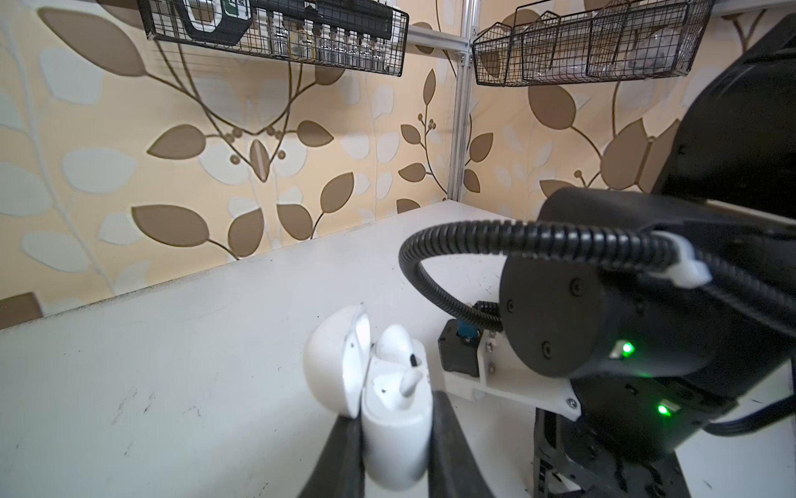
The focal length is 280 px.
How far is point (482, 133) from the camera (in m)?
0.852
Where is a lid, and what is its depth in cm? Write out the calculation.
Location: (338, 345)
Endpoints: (304, 351), (367, 363)
Apparent span = √((367 - 304)² + (363 - 351)²) = 64 px
Physical span ≈ 2.0 cm
Distance = focal length · physical span / apparent span = 280 · 2.0 / 64 = 8.8 cm
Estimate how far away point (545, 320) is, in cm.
11.0
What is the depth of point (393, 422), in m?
0.072
